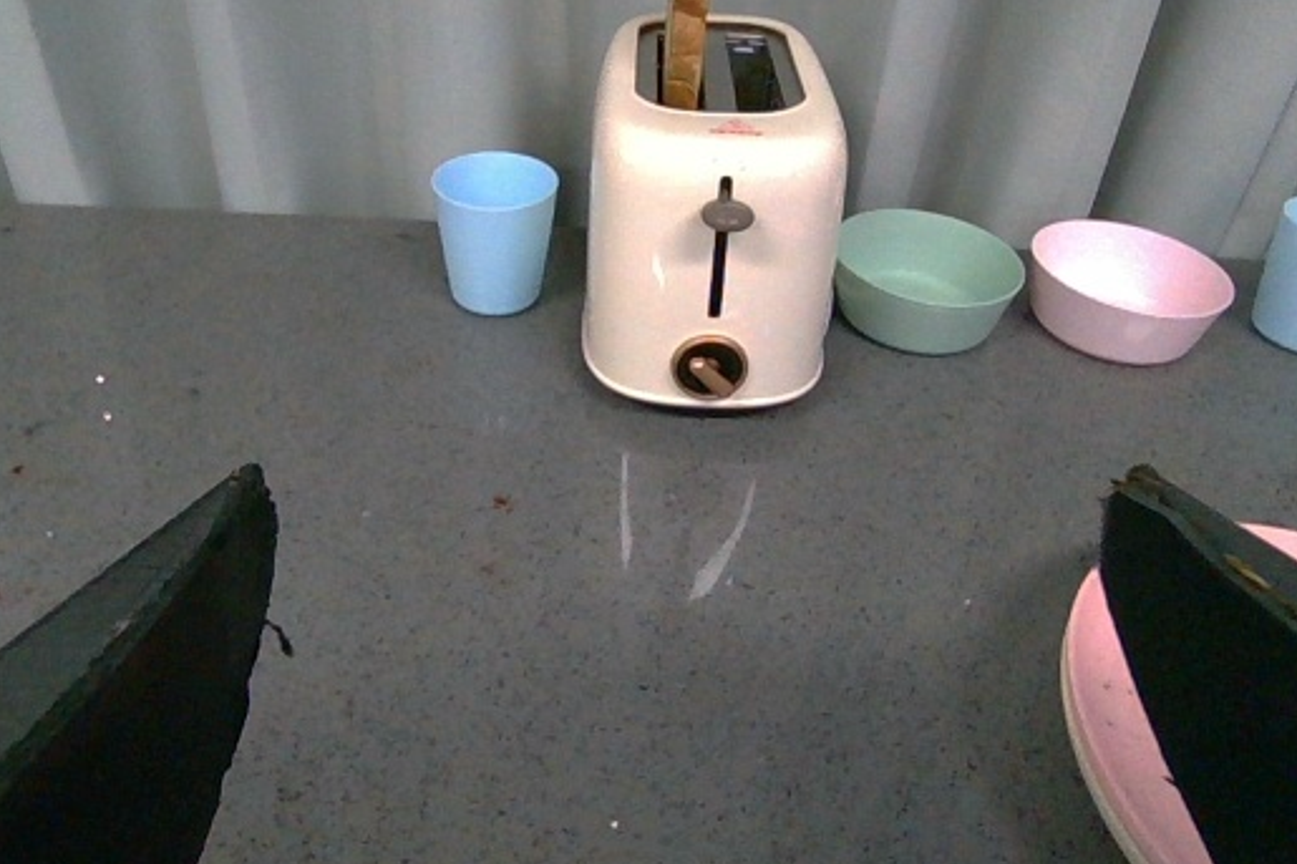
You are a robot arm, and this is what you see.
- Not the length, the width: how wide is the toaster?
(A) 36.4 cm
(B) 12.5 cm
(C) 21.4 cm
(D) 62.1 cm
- B
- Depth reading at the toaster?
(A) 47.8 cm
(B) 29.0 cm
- A
